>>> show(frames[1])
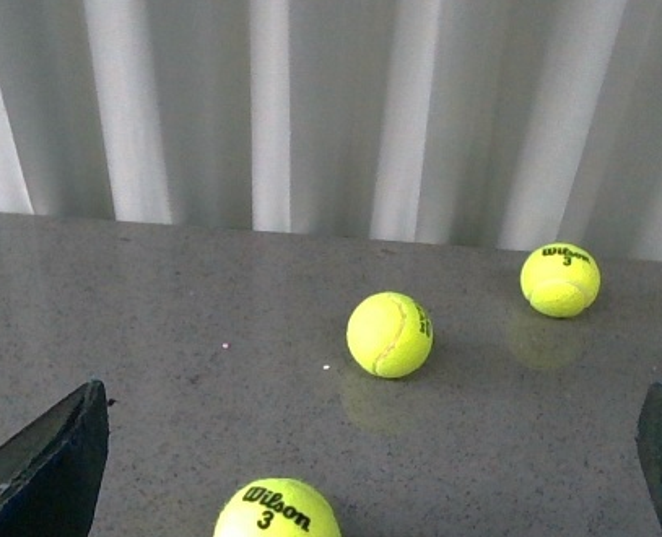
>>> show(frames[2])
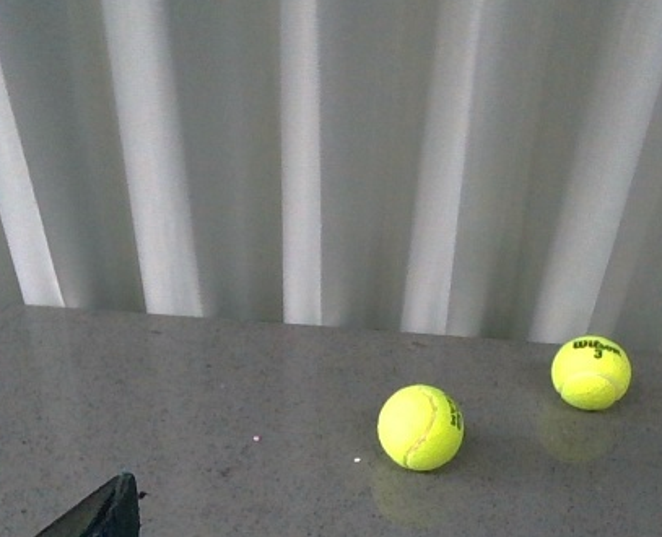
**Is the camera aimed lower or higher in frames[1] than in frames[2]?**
lower

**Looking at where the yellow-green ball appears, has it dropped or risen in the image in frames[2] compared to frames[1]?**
dropped

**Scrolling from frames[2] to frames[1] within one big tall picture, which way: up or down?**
down

